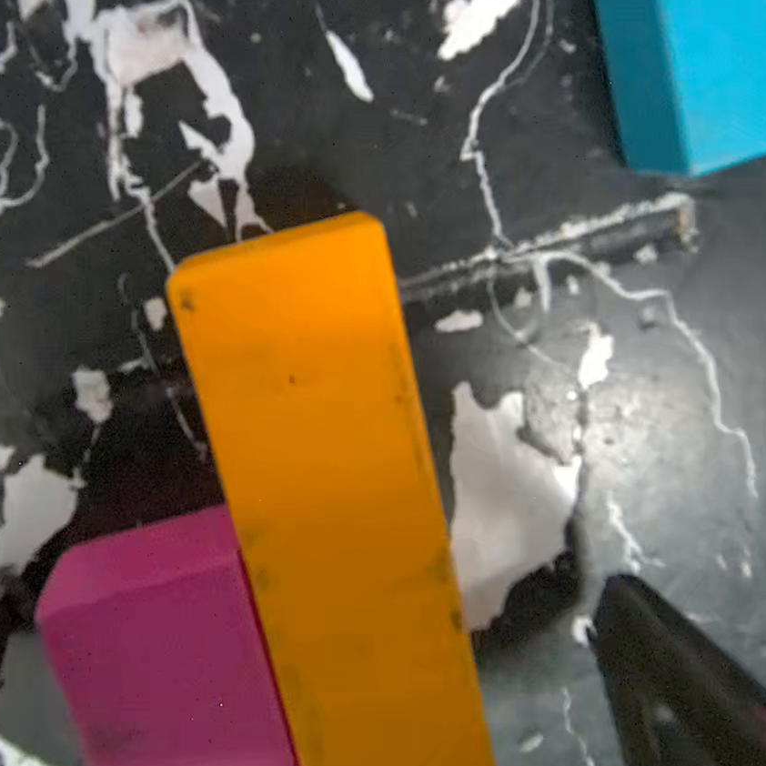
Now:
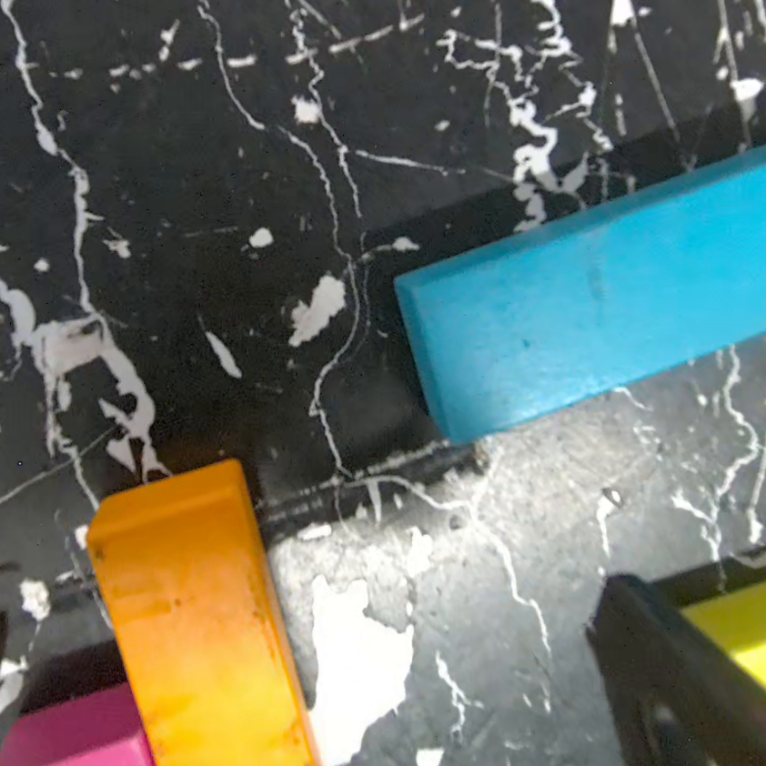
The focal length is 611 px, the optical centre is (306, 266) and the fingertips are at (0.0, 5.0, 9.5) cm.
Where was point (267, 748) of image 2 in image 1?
[402, 583]
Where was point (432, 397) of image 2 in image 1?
[645, 122]
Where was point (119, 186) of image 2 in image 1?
out of view
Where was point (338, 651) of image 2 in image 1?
[482, 483]
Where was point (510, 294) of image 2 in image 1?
out of view
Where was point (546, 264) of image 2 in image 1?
out of view
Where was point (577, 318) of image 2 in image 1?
out of view
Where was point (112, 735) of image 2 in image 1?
[197, 563]
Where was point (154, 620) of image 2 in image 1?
[260, 403]
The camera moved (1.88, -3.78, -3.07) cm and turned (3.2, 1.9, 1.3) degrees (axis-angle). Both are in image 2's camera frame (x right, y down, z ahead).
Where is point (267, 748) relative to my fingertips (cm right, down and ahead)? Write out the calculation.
Same point in image 1: (402, 583)
Lens distortion: small
Without the rotation = (402, 583) rotated by (-3.2, -1.9, -1.3) degrees = (392, 624)
Parallax in x = 392 − 267 = 125 px
Pixels from centre = 392 − 306 = 86 px
Depth = (focal length × move right − pixels from centre × move ahead) ÷ parallax = (611 × 1.88 − 86 × (-3.07)) ÷ 125 = (1148.68 − (-264.02)) ÷ 125 = 1412.7 ÷ 125 = 11.3 cm
Right of the camera ≈ -0.7 cm
Down from the camera ≈ 8.4 cm
Offset = (right, down, depth) − fingertips = (-0.7, 8.4, 11.3) − (0.0, 5.0, 9.5) = (-0.7, 3.4, 1.8) cm
Would closing now pinch that exact spot? no
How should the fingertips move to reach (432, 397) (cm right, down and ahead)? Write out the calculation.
Same point in image 1: (645, 122)
Lens distortion: small
Without the rotation = (645, 122) rotated by (-3.2, -1.9, -1.3) degrees = (612, 153)
Parallax in y = 153 − 397 = -244 px
Pixels from centre = 153 − 266 = -113 px
Depth = (focal length × move down − pixels from centre × move ahead) ÷ parallax = (611 × (-3.78) − (-113) × (-3.07)) ÷ (-244) = (-2309.58 − 346.91) ÷ (-244) = -2656.49 ÷ (-244) = 10.9 cm
Right of the camera = (x − centre x) × depth ÷ focal length = (432 − 306) × 10.9 ÷ 611 = 2.2 cm
Down from the camera = (y − centre y) × depth ÷ focal length = (397 − 266) × 10.9 ÷ 611 = 2.3 cm
Offset = (right, down, depth) − fingertips = (2.2, 2.3, 10.9) − (0.0, 5.0, 9.5) = (2.2, -2.7, 1.4) cm
Would closing now pinch that exact spot? no
